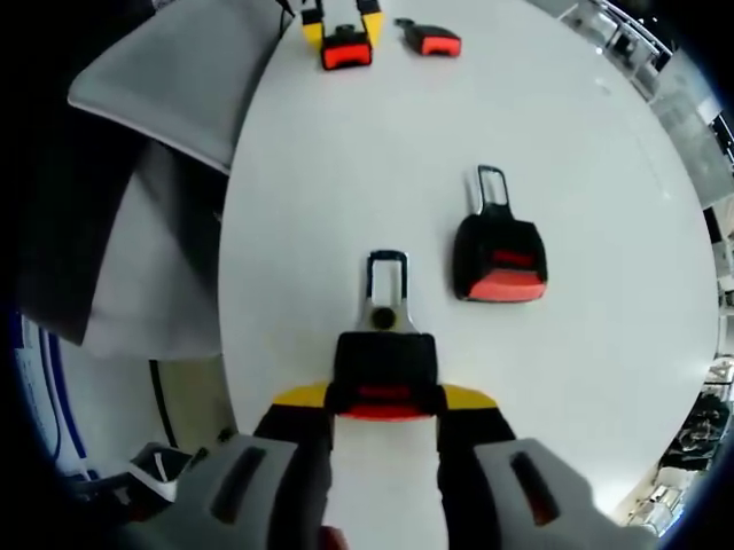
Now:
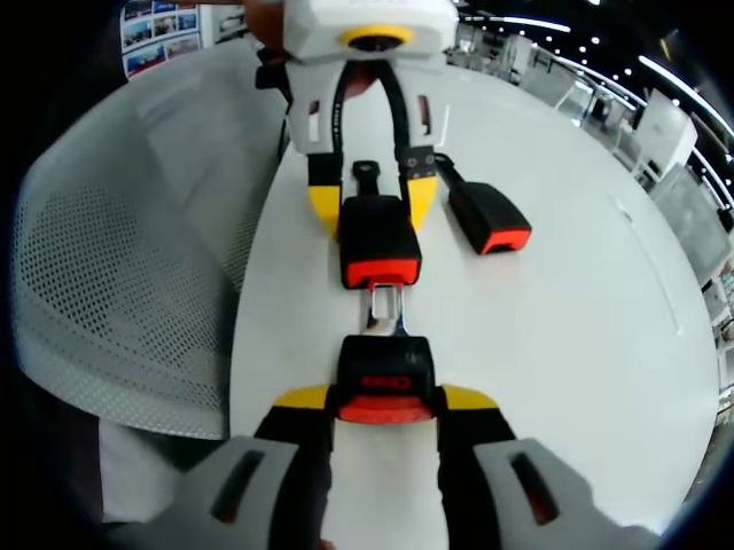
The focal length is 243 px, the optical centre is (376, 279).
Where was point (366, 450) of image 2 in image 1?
[330, 134]
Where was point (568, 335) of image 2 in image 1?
[505, 102]
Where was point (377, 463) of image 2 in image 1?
[338, 141]
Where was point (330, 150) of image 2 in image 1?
[313, 8]
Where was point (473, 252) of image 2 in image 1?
[418, 56]
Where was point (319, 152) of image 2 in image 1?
[306, 10]
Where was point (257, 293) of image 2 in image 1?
[267, 86]
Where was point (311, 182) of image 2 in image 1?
[302, 25]
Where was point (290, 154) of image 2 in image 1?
[288, 33]
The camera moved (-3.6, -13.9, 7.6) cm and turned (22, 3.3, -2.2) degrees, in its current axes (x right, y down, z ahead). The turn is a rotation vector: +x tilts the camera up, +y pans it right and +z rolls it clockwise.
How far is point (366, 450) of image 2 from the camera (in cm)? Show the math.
In image 1: (330, 134)
Lens distortion: too large to triangulate
Depth by eye ≈ 11.0 cm
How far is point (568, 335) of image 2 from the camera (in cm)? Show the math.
In image 1: (505, 102)
Lens distortion: too large to triangulate
Depth by eye ≈ 14.8 cm
